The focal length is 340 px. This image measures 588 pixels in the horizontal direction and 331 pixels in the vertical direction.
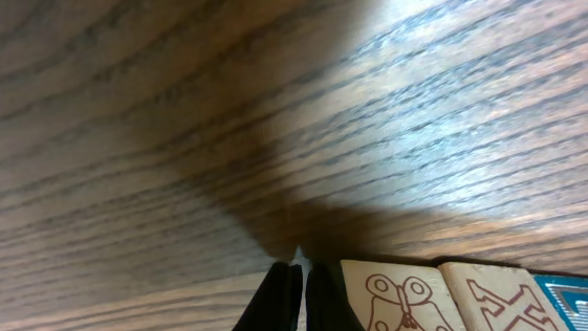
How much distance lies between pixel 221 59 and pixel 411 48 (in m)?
0.036

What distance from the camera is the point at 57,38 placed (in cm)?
6.1

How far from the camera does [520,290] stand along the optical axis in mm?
100

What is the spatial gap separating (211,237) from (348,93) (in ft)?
0.181

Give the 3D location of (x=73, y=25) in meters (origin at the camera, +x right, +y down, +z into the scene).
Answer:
(-0.039, -0.025, 0.060)

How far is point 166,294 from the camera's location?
113mm

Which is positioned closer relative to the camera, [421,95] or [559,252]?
[421,95]

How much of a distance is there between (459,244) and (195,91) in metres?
0.084

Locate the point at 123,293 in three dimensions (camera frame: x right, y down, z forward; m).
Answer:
(-0.056, 0.042, 0.112)

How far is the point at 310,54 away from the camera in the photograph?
6.4 centimetres

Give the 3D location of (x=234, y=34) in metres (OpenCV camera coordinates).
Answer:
(-0.011, -0.024, 0.061)

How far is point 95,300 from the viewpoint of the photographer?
0.374 feet

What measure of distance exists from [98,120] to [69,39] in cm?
1.7

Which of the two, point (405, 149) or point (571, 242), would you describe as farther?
point (571, 242)

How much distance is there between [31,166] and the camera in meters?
0.079

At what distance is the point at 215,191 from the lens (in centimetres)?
8.5

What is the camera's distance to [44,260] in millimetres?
101

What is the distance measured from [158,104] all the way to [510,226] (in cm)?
9.6

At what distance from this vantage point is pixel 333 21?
0.060 metres
